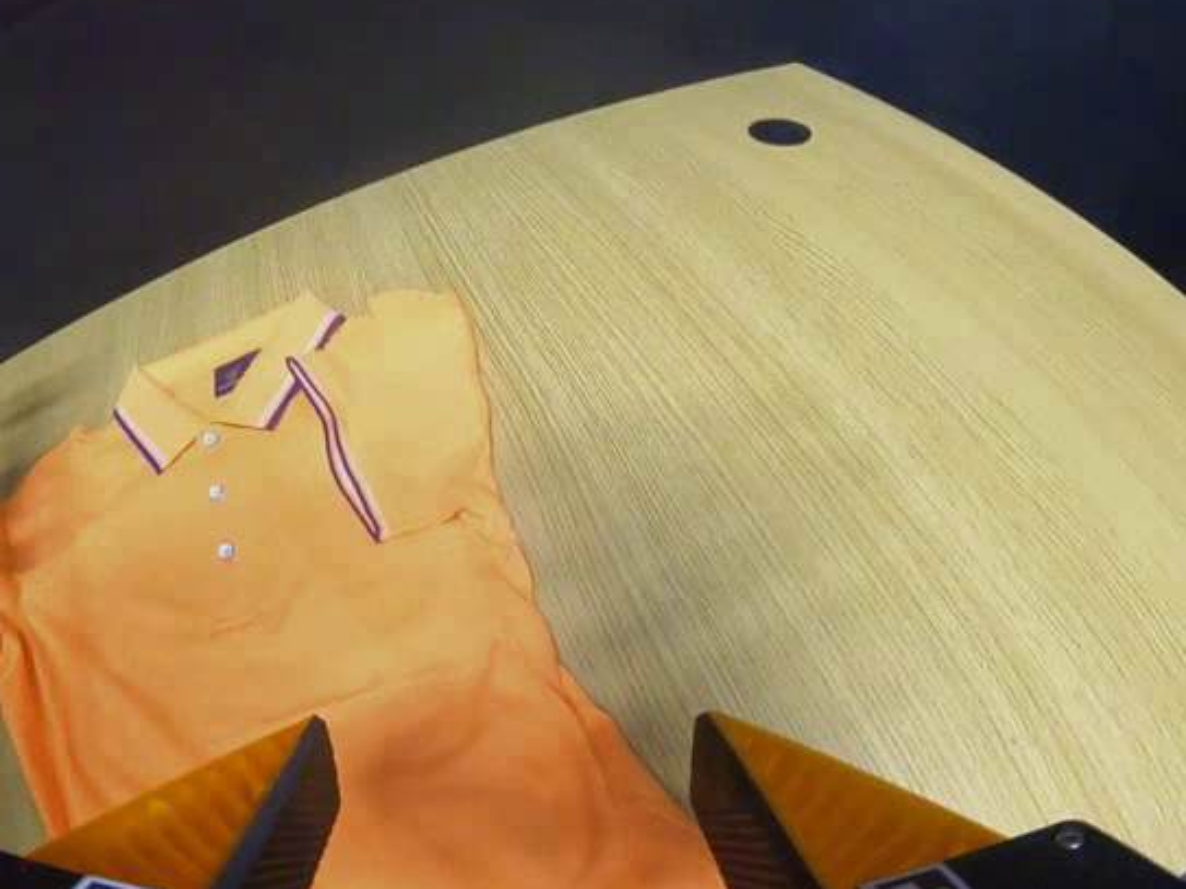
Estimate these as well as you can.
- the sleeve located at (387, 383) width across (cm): 9.2
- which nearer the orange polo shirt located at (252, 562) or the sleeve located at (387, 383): orange polo shirt
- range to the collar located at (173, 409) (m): 0.428
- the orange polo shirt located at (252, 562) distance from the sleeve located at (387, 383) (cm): 13.7
